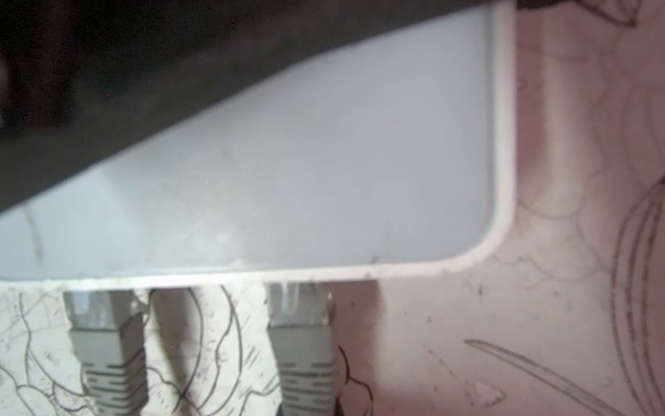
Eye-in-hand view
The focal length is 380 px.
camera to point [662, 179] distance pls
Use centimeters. 7.4 cm
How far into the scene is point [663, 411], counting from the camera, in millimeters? 83 mm
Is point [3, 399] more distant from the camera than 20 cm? no
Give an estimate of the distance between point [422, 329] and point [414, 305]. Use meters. 0.006 m
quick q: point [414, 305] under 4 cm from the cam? no
